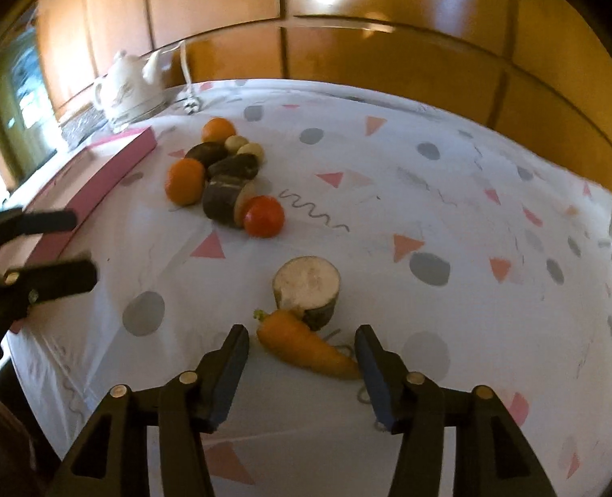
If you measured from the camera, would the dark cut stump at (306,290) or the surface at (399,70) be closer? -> The dark cut stump at (306,290), by the look of it.
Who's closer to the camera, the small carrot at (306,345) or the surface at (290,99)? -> The small carrot at (306,345) is nearer.
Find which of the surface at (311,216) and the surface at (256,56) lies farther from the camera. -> It would be the surface at (256,56).
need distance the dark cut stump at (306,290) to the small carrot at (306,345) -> 0.025 m or so.
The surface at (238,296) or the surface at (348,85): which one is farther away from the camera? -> The surface at (348,85) is further.
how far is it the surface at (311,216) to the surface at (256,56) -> I get 0.416 m.
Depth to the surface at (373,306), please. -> Its depth is about 0.133 m.
